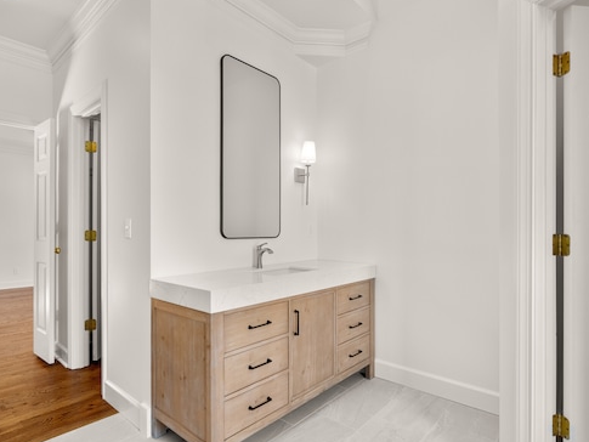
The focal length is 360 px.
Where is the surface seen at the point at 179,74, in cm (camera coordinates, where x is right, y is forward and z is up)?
(-71, 221, 90)

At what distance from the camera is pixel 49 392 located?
2506 millimetres

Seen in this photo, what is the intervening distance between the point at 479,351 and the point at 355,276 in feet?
3.12

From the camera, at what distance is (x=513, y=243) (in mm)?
1672

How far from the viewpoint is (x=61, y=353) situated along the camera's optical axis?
3109mm

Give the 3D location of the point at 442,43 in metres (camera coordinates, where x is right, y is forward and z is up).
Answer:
(1.04, 2.58, 1.25)

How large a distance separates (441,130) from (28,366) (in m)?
3.85

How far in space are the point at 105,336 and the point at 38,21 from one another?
2583 mm

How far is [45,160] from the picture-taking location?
3.19 m

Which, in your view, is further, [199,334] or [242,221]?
[242,221]

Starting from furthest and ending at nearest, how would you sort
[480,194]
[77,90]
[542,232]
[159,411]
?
1. [77,90]
2. [480,194]
3. [159,411]
4. [542,232]

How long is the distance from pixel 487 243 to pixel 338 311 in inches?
42.8

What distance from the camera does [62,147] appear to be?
3.10m

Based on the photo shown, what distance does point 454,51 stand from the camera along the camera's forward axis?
8.27 ft

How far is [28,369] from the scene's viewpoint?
2898 mm

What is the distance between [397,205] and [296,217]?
85 centimetres

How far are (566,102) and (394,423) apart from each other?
1934 mm

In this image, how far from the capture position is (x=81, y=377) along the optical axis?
111 inches

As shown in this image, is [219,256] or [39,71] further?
[39,71]

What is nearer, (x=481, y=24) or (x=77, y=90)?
(x=481, y=24)

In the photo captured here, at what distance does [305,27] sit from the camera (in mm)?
3024

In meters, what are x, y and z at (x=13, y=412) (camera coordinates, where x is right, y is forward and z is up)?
(-1.82, 2.23, -1.24)

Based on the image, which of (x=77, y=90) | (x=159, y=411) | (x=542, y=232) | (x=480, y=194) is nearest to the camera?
(x=542, y=232)
